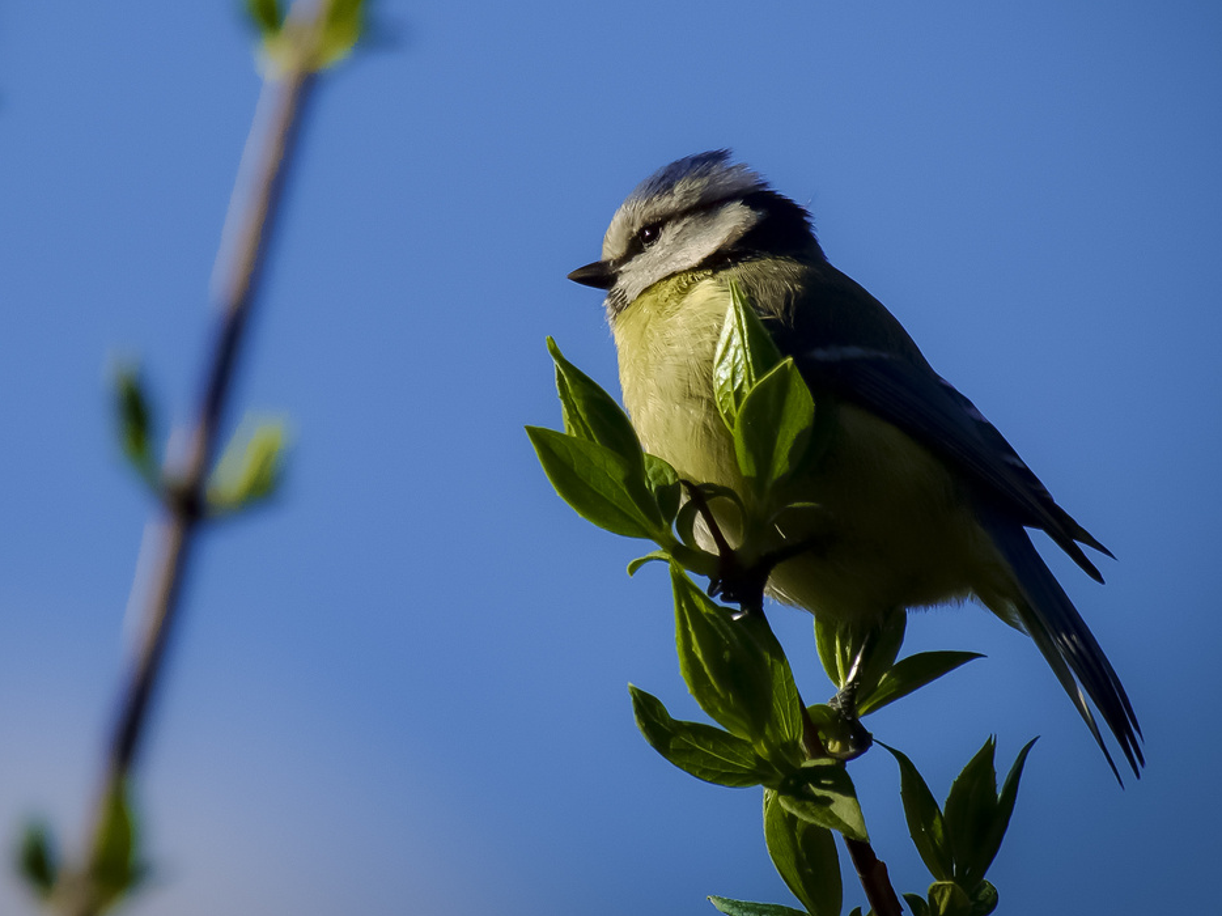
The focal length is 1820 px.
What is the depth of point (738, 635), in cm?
15.9
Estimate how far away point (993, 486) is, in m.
0.250
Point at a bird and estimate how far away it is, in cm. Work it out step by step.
Location: (866, 424)
Endpoints: (627, 203), (1140, 770)
Span in pixels = sqrt((1140 - 627)^2 + (770 - 203)^2) = 765 px
True span ≈ 10.6 cm
Distance from the camera = focal length * true span / span in pixels = 1820 * 10.6 / 765 = 25.2 cm
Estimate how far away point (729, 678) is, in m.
0.159
